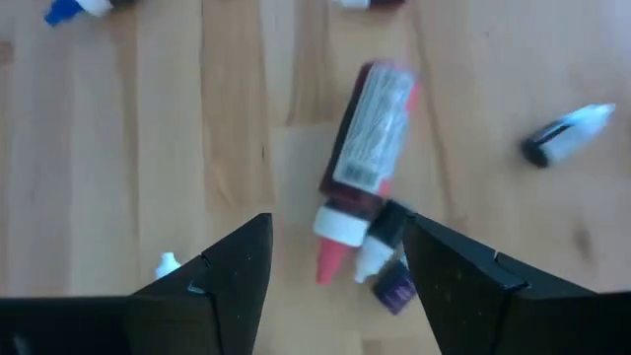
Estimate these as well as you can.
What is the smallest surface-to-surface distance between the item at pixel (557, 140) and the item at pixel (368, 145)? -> About 0.067 m
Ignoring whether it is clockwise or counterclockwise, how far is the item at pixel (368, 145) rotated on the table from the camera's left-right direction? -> About 72°
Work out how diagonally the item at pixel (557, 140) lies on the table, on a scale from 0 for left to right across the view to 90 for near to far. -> About 32°
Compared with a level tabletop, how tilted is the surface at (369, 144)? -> About 3°
